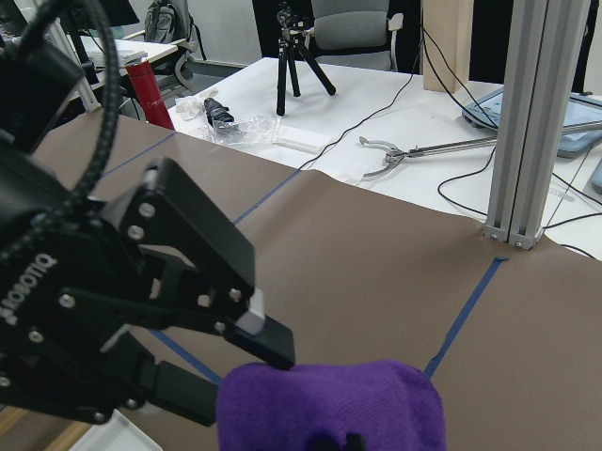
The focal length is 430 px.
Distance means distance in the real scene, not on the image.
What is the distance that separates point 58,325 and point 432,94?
120.5cm

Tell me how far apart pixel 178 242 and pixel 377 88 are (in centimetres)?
124.0

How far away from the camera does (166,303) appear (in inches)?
7.55

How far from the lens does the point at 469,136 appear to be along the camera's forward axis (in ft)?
3.344

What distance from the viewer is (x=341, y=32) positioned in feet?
8.010

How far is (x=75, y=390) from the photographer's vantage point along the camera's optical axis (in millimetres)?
208

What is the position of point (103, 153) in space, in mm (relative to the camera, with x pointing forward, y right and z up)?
(167, -76, 27)

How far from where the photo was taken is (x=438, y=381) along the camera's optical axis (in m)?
0.468

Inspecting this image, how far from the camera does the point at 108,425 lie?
491 millimetres

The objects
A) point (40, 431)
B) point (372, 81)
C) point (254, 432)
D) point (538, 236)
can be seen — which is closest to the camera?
point (254, 432)

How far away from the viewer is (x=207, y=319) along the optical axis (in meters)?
0.192

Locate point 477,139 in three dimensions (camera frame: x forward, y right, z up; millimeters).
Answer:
(952, 383, 185)

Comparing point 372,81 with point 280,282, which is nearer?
point 280,282

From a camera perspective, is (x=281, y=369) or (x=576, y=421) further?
(x=576, y=421)

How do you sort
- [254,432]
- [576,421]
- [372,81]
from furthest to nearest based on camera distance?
[372,81], [576,421], [254,432]

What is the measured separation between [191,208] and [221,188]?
673mm

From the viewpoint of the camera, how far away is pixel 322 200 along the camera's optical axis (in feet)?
2.463

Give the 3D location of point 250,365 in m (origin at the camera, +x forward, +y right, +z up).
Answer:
(0.193, -0.023, -0.063)

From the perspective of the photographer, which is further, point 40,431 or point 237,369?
point 40,431

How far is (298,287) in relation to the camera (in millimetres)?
606

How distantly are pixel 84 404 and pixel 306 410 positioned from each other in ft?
0.387

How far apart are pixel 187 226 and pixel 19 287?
0.076 meters

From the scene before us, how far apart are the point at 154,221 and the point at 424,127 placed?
1.018 meters
